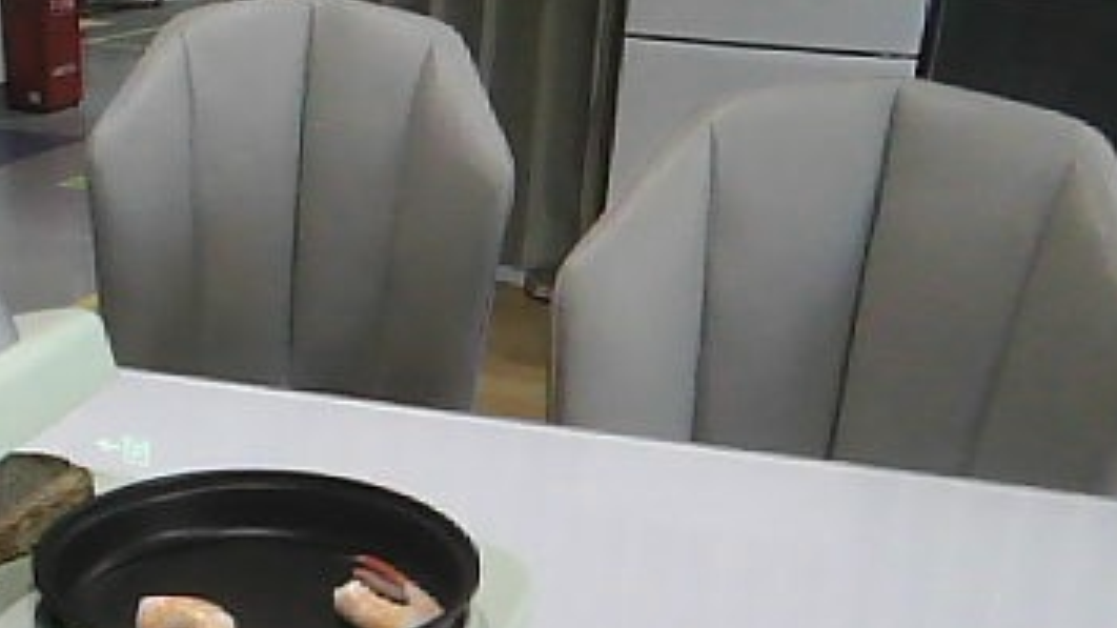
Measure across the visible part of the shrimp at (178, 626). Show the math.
True size: about 3.5 cm
Edges: (137, 626), (235, 626)
Size in the image = 235 - 137 = 98 px
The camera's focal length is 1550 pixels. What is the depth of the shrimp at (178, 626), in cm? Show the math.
Distance from the camera = focal length * true size / size in the image = 1550 * 3.5 / 98 = 55.4 cm
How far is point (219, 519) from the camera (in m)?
0.636
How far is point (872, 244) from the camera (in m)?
1.322
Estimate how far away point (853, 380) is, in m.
1.334
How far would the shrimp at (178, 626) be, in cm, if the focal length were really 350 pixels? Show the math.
Distance from the camera = focal length * true size / size in the image = 350 * 3.5 / 98 = 12.5 cm
